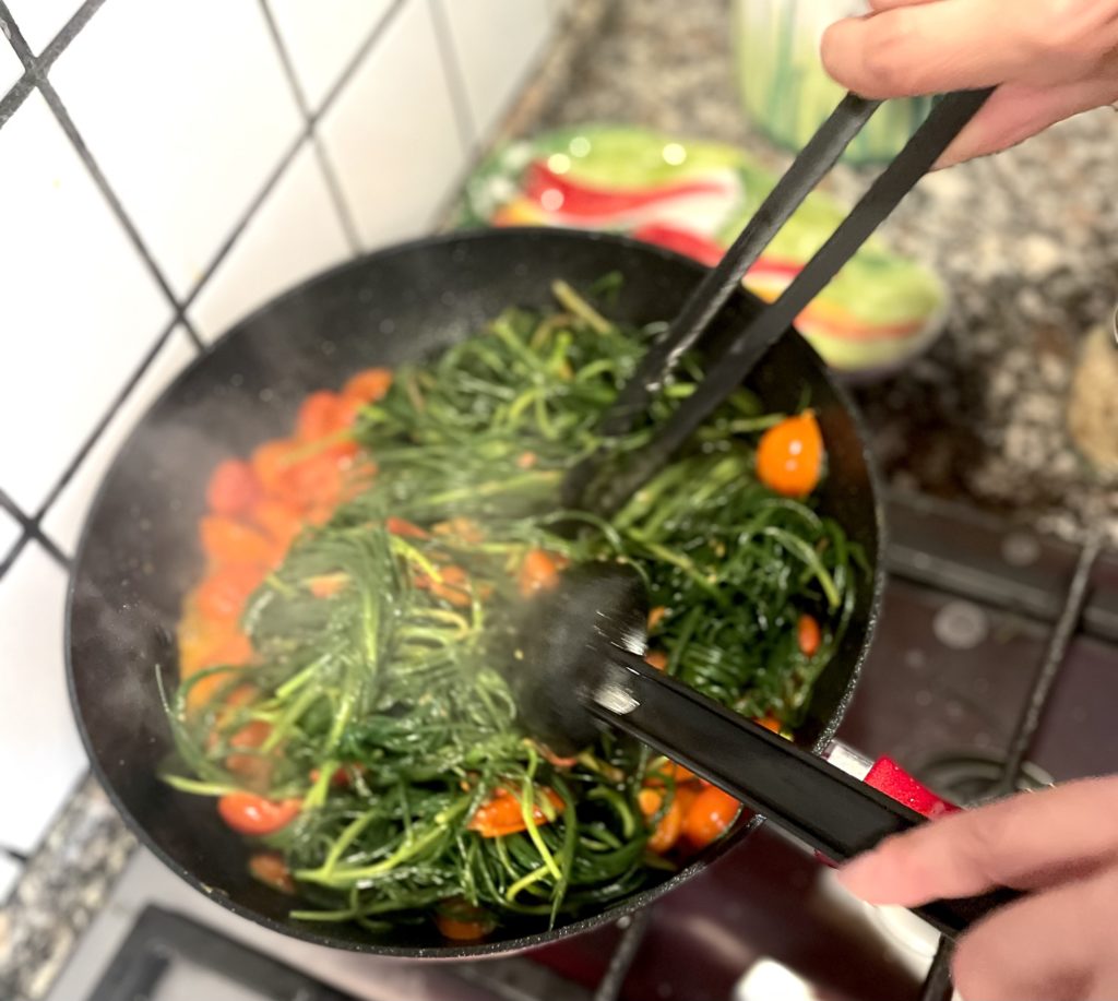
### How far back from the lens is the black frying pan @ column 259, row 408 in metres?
0.627 metres

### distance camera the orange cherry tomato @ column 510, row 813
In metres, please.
0.532 metres

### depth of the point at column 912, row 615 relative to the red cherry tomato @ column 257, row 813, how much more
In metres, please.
0.088 metres

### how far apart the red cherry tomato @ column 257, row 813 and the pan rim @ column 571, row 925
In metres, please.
0.124 metres

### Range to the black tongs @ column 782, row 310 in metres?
0.511 metres

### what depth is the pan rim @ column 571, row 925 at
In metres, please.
0.483 metres

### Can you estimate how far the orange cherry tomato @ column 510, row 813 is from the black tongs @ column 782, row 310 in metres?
0.182 metres

